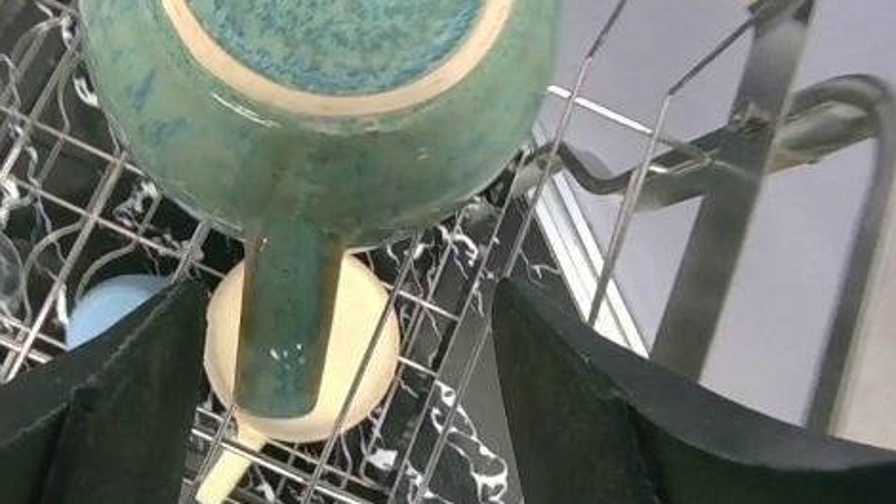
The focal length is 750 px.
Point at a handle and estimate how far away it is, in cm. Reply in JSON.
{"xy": [292, 272], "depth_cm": 14.2}
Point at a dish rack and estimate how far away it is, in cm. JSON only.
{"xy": [778, 128], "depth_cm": 20.3}
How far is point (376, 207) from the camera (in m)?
0.14
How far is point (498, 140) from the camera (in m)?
0.15
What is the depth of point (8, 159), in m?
0.53
